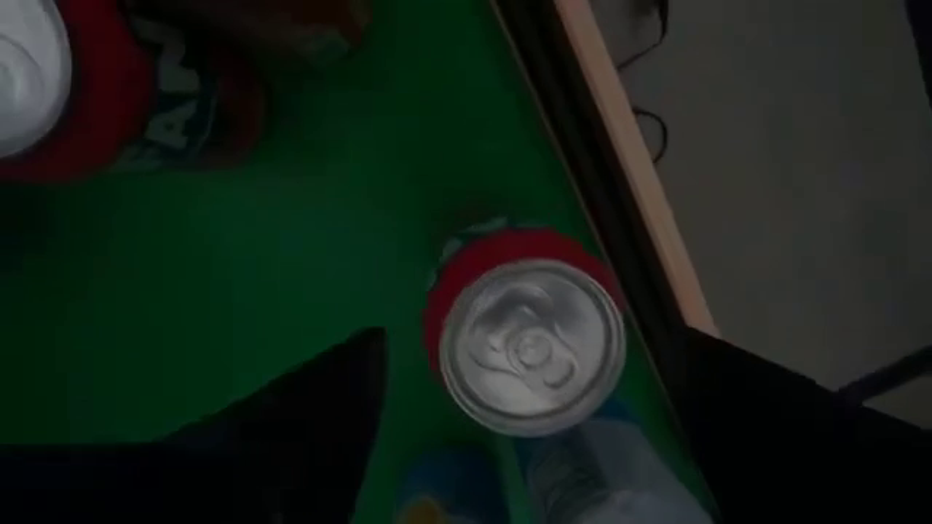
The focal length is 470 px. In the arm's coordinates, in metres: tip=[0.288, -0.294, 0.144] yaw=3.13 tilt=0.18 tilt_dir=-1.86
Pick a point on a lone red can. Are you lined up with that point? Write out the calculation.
Lone red can: pixel (532, 347)
Going straight down, the gripper lands at: (500, 307)
Offset right in the picture ≈ 0.009 m
Offset up in the picture ≈ -0.011 m
Picture right, in the arm's axes = (cos(yaw), sin(yaw)) = (cos(3.13), sin(3.13)) = (-1.000, 0.012)
Picture up, in the arm's axes = (-sin(yaw), cos(yaw)) = (-0.012, -1.000)
Move = offset right × picture right + offset up × picture up = 0.009 × (-1.000, 0.012) + (-0.011) × (-0.012, -1.000) = (-0.009, 0.011) m
Goal = tip + move = (0.288, -0.294) + (-0.009, 0.011) = (0.279, -0.283) m
Length of the move = √((-0.009)² + 0.011²) = 0.014 m
Lined up (within 0.02 m)? 0.014 < 0.02, so yes
